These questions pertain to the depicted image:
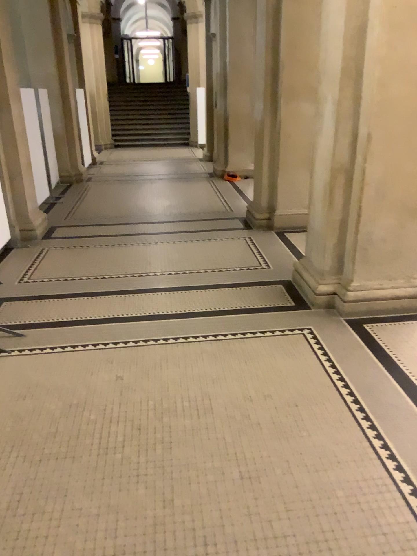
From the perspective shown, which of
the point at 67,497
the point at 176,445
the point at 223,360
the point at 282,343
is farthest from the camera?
the point at 282,343

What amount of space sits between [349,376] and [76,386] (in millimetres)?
1875

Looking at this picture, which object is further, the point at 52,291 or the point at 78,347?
the point at 52,291

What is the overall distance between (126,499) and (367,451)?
130cm

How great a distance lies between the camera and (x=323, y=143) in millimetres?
3980

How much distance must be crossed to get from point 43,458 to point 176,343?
1.39 metres

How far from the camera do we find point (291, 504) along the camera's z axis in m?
2.20

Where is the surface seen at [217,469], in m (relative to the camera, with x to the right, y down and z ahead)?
(0.05, 1.04, 2.42)

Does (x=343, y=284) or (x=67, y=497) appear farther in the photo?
(x=343, y=284)

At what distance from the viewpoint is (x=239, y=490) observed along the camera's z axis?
7.47 feet

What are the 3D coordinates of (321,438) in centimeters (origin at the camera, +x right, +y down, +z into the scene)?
(65, 95, 261)

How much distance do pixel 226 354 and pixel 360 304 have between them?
135cm

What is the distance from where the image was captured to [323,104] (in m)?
3.88

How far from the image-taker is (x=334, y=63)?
145 inches

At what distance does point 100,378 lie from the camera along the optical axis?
3.21m

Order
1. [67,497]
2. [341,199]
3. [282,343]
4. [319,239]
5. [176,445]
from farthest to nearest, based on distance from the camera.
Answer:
[319,239] → [341,199] → [282,343] → [176,445] → [67,497]

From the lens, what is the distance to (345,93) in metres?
3.66

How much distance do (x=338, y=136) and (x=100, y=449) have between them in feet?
9.73

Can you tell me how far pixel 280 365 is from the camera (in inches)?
131

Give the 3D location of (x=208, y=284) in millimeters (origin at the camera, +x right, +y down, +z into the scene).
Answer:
(9, 128, 4672)

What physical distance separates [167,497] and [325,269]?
2.54 meters

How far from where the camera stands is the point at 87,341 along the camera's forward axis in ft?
12.1
